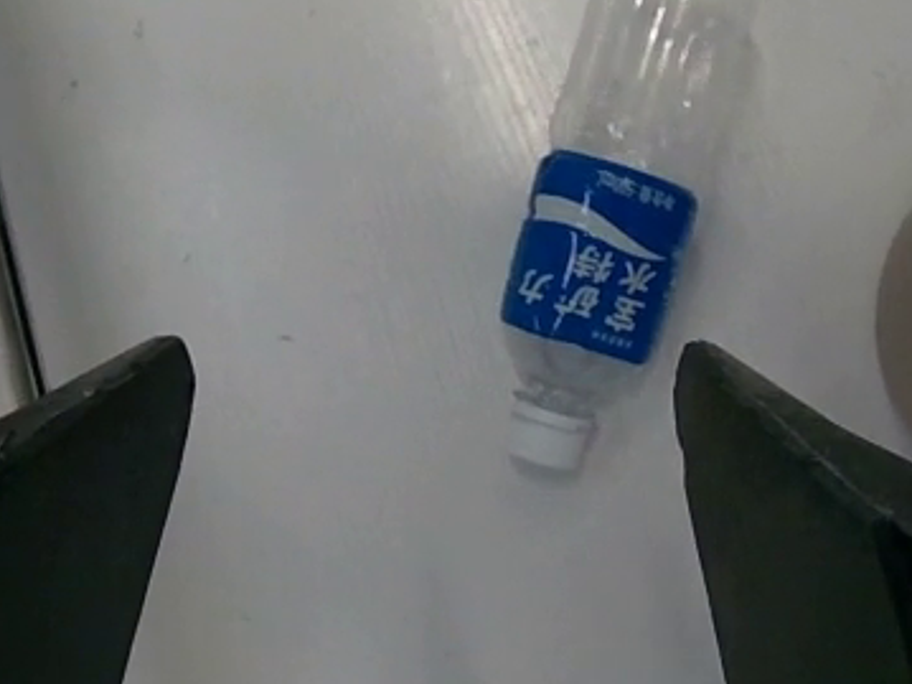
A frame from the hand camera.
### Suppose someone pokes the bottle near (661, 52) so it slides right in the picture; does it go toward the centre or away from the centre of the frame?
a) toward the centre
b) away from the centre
b)

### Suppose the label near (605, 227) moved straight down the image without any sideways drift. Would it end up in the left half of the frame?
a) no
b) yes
a)

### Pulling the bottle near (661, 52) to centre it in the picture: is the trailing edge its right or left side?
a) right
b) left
a)

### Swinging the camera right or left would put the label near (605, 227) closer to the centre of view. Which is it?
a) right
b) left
a)

